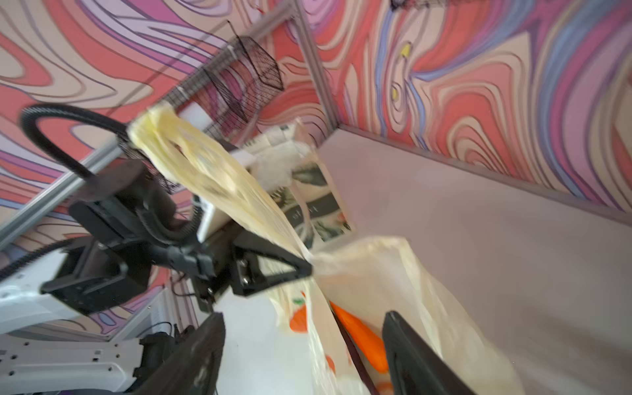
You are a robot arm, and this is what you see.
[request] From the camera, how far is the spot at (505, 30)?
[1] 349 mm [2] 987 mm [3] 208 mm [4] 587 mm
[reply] [1] 349 mm
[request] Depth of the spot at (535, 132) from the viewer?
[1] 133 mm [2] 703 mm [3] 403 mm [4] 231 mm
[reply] [3] 403 mm
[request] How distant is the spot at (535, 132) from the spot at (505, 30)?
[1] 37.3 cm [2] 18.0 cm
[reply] [2] 18.0 cm
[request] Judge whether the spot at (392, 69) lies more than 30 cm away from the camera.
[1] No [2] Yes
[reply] [2] Yes
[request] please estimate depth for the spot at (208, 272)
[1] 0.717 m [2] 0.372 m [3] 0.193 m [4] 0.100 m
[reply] [3] 0.193 m
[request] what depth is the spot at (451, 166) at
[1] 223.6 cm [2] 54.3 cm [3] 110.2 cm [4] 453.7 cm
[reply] [2] 54.3 cm
